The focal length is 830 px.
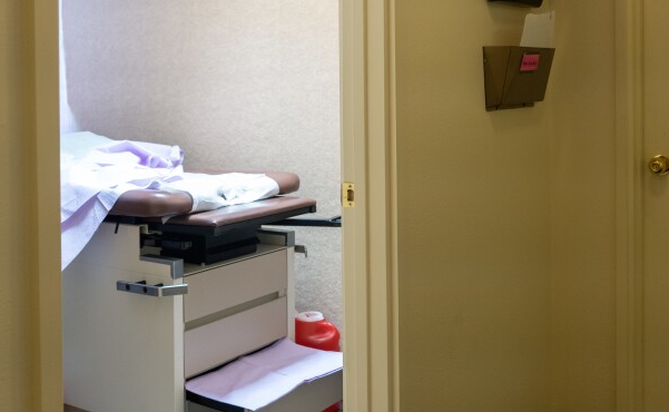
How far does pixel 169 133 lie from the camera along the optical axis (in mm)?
3891

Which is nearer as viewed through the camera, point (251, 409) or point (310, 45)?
point (251, 409)

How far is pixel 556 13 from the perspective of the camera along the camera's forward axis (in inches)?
107

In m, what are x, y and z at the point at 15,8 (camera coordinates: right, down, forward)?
(-0.42, -0.26, 1.10)

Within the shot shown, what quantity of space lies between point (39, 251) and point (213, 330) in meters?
1.71

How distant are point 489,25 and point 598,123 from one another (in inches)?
24.1

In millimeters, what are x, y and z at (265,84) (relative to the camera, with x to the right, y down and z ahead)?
(-294, -522, 3551)

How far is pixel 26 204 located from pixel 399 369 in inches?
42.0

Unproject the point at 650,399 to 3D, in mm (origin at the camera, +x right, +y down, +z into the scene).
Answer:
(1050, 642, 2699)

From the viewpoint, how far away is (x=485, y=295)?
235cm

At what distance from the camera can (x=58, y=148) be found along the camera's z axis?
1180mm

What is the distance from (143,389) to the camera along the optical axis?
9.06ft

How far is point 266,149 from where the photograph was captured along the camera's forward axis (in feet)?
11.7

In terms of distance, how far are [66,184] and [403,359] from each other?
1382 millimetres

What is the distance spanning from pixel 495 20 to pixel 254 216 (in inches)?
39.8

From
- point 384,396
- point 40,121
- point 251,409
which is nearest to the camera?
point 40,121

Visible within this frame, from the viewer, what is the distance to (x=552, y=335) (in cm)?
285

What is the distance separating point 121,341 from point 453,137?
4.50ft

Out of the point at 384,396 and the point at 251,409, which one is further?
the point at 251,409

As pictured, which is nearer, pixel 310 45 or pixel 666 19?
pixel 666 19

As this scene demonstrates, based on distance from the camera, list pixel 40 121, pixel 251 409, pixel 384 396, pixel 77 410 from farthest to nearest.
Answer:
1. pixel 77 410
2. pixel 251 409
3. pixel 384 396
4. pixel 40 121

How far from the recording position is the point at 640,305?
266 centimetres

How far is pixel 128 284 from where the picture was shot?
270 cm
